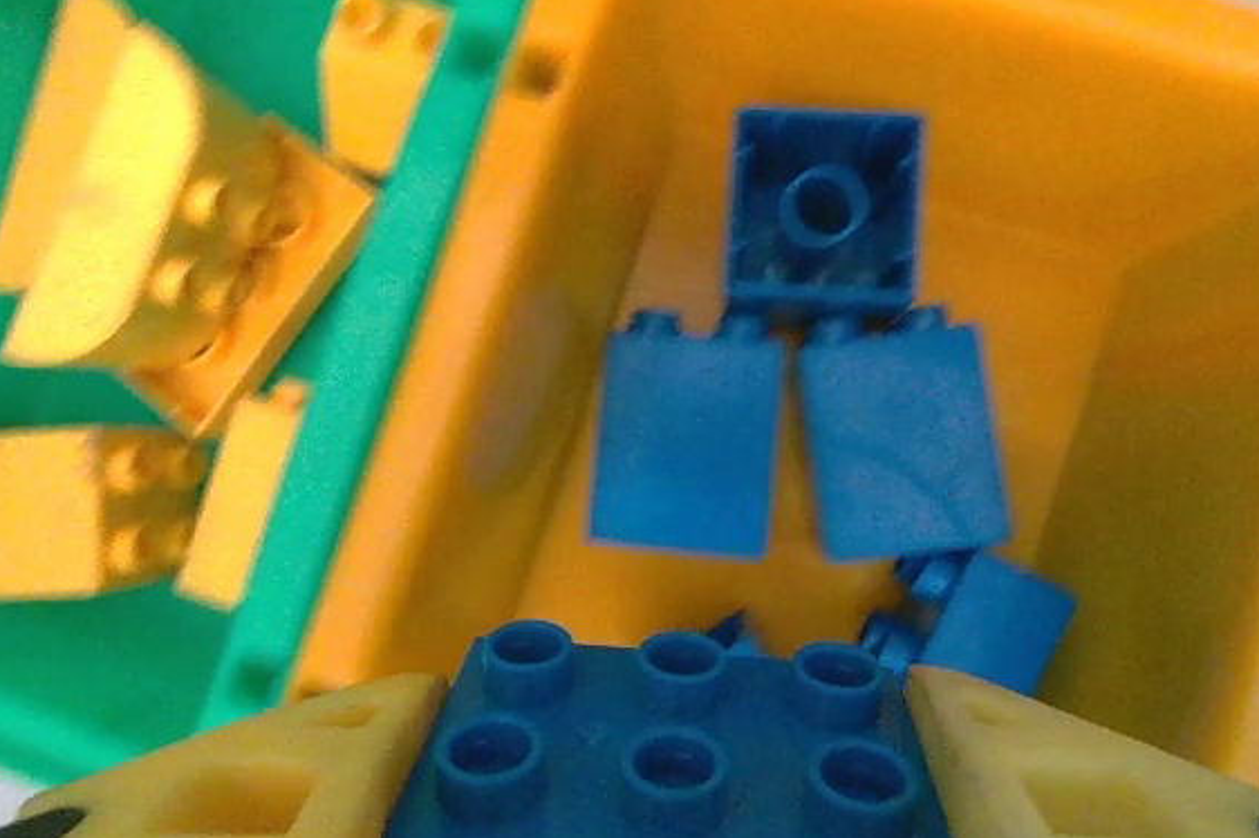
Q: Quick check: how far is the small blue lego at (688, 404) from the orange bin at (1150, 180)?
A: 8.4cm
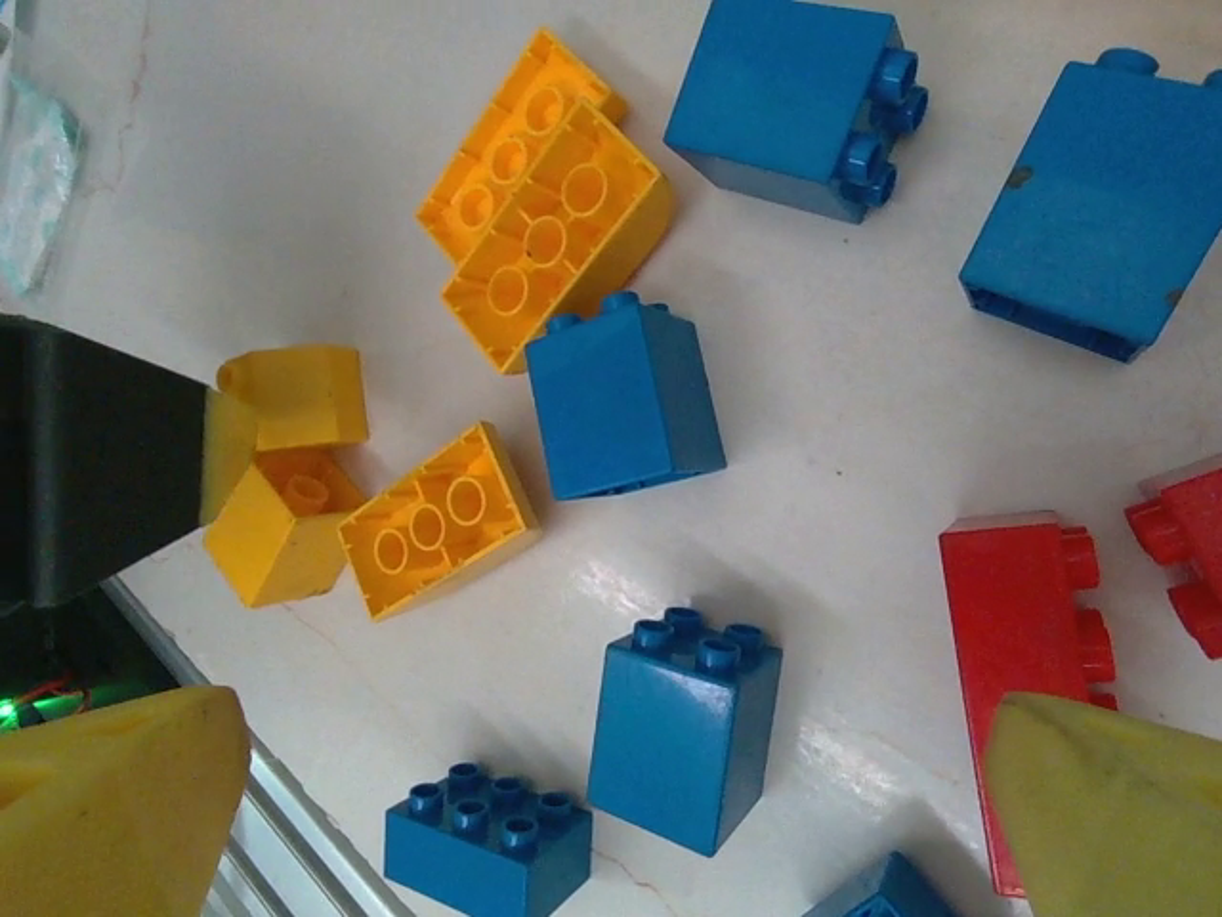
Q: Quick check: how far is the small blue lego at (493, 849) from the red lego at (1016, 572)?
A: 14.0cm
